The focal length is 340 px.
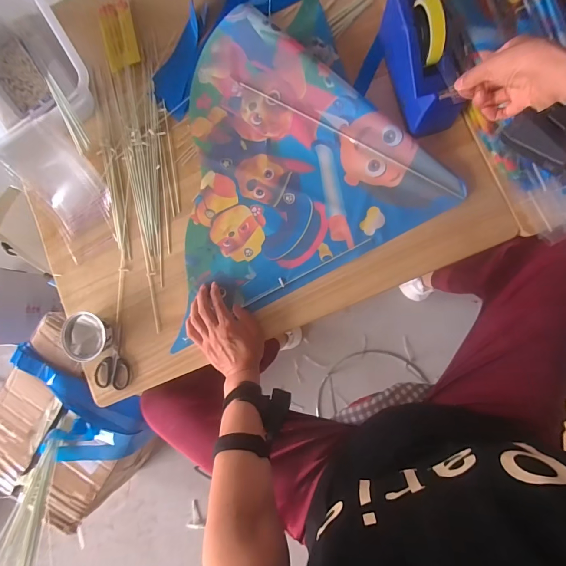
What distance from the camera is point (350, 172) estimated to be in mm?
595

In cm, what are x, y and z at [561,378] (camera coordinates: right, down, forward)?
(41.8, 14.4, 50.8)

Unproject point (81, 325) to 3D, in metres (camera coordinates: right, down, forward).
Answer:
(-0.358, 0.076, 0.602)

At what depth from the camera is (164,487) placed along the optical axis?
44.72 inches

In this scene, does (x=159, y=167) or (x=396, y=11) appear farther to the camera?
(x=159, y=167)

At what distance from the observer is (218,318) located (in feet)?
1.812

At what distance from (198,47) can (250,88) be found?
5.52 inches

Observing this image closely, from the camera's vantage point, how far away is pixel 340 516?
0.291 metres

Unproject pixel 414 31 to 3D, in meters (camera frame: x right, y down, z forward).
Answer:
(0.196, -0.376, 0.514)

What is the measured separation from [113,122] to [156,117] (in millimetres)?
85

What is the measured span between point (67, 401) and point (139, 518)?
0.562 meters

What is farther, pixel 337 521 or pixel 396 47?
pixel 396 47

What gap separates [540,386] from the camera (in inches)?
20.02

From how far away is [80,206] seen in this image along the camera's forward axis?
64.9 cm

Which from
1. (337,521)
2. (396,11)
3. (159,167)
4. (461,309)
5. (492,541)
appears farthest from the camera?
(461,309)

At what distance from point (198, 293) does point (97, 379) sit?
0.246 m

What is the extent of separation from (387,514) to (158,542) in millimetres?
1200

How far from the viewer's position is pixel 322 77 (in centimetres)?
57.7

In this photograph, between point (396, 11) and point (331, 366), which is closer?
point (396, 11)

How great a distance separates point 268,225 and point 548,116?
39.7 centimetres

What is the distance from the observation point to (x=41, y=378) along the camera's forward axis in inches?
32.03

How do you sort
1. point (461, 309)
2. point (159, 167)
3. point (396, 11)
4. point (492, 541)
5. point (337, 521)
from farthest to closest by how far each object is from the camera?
point (461, 309) > point (159, 167) > point (396, 11) > point (337, 521) > point (492, 541)

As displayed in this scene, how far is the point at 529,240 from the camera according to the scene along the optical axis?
1.931 feet
